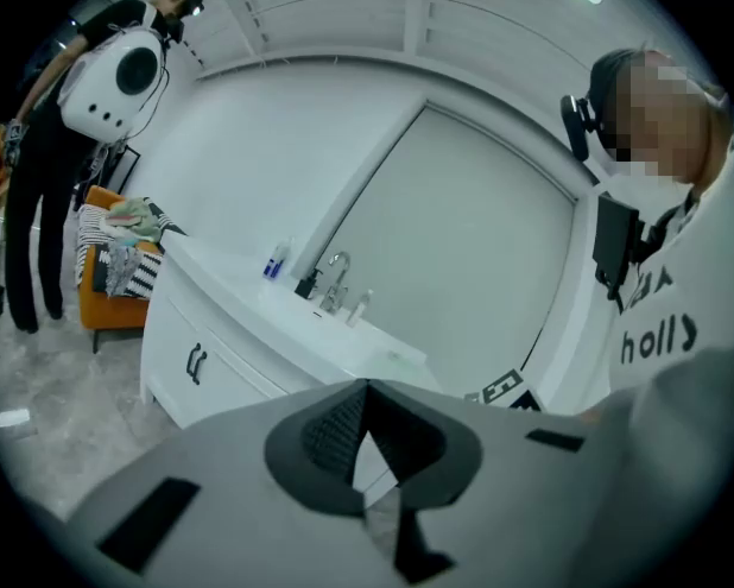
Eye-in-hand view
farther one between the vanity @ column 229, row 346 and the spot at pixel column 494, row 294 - the spot at pixel column 494, row 294
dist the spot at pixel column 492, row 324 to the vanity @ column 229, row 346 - 1.295 m
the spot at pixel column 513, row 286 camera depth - 0.980 m
